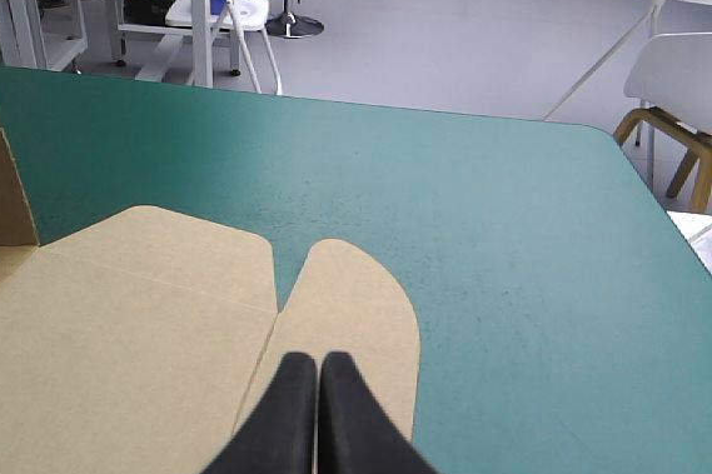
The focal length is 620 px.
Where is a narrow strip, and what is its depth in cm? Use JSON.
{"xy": [349, 302], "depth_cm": 45.4}
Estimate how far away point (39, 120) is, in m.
0.66
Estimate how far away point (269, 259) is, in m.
0.49
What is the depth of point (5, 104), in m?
0.69
